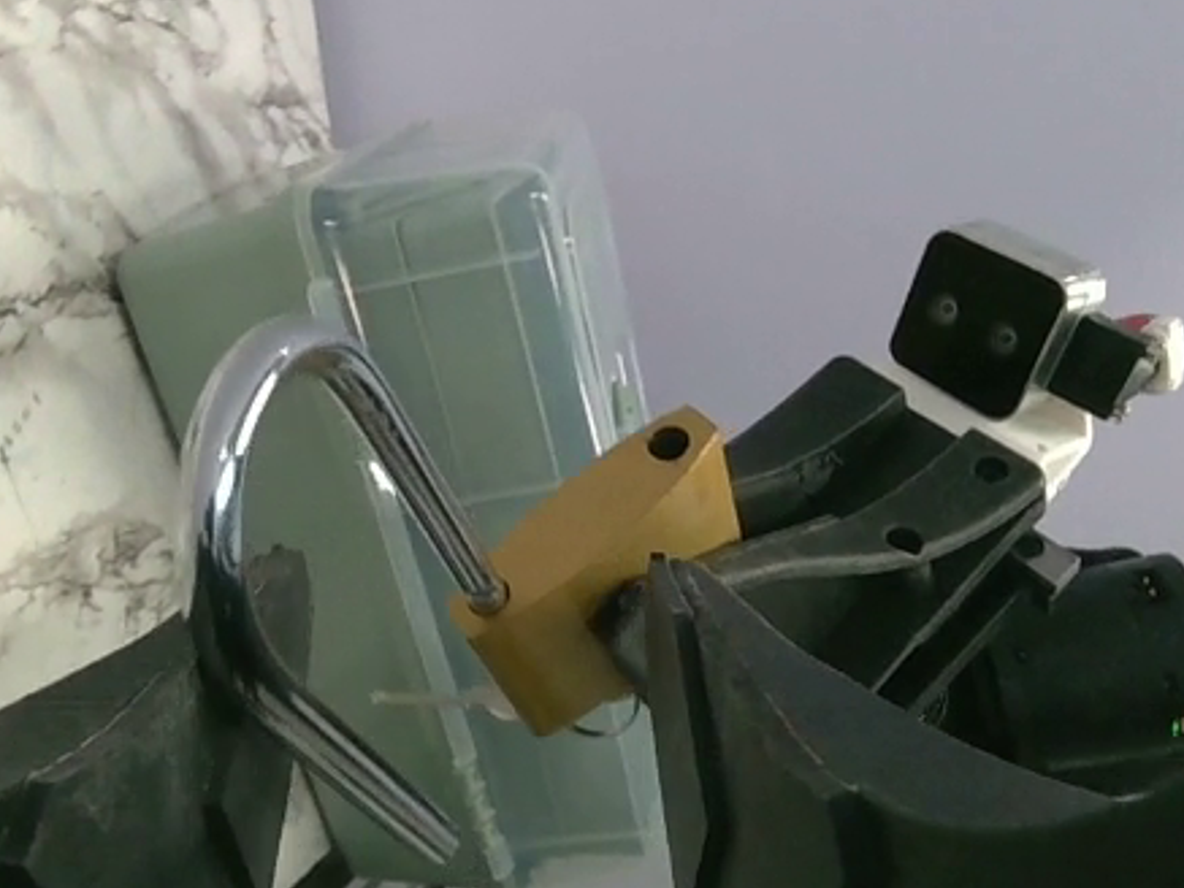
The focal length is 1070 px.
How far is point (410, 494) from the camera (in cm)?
15.0
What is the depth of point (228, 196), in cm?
58.8
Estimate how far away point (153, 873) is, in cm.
9.1
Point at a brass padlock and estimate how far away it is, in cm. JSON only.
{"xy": [657, 499], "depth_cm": 18.2}
